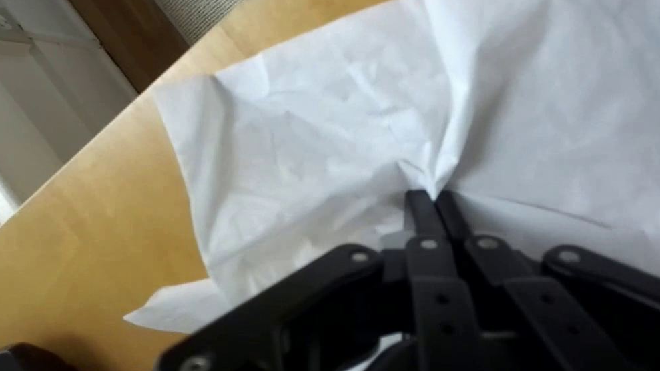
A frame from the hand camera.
How far do you reckon the spot at pixel (345, 7) is from the towel at (321, 123)? Answer in a sentence. -> The distance of the spot at pixel (345, 7) from the towel at (321, 123) is about 41 mm.
Tell me the distance between the spot at pixel (482, 11) and the spot at pixel (398, 159). Answer in a sentence. -> The distance separating the spot at pixel (482, 11) and the spot at pixel (398, 159) is roughly 51 mm.
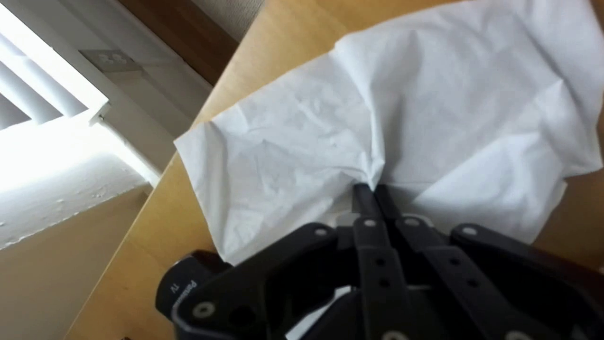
How far do you reckon the spot at pixel (158, 145) is from the paper towel at (454, 99)? Answer in a sentence. -> The distance of the spot at pixel (158, 145) from the paper towel at (454, 99) is about 570 mm.
Tell me the distance between the spot at pixel (65, 42) and the spot at pixel (112, 206). Answer in a sentence. -> The distance separating the spot at pixel (65, 42) and the spot at pixel (112, 206) is roughly 411 mm.
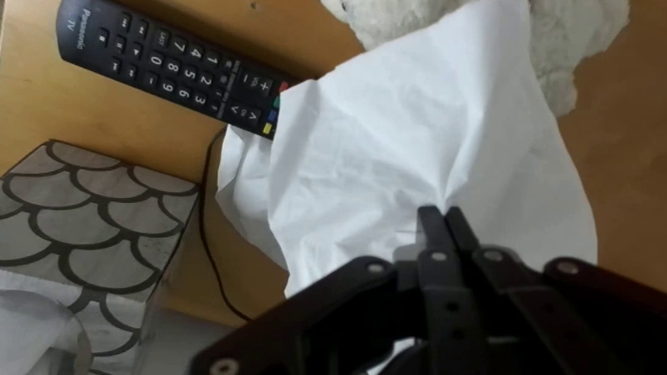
How far do you reckon the white paper towel at (383, 145) is from the spot at pixel (260, 324)? Answer in a sentence. -> The distance of the white paper towel at (383, 145) from the spot at pixel (260, 324) is about 84 mm.
Tell me the distance between the spot at pixel (507, 196) and the spot at pixel (44, 86). Answer in a sentence. -> The distance separating the spot at pixel (507, 196) and the spot at pixel (44, 86) is roughly 320 mm.
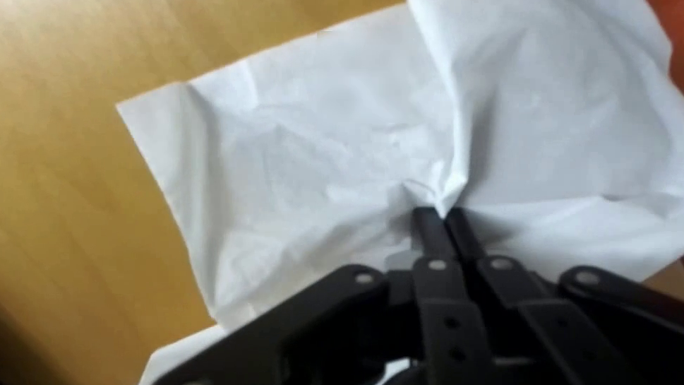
How far do you reckon the spot at pixel (670, 204) is from the crumpled white paper towel at (323, 158)? Answer in a sentence. -> The distance of the spot at pixel (670, 204) from the crumpled white paper towel at (323, 158) is about 103 mm.
Tell me the distance between the spot at pixel (363, 281) and the spot at pixel (532, 123). Answer in a sentence. -> The distance separating the spot at pixel (363, 281) and the spot at pixel (532, 123) is roughly 72 mm.
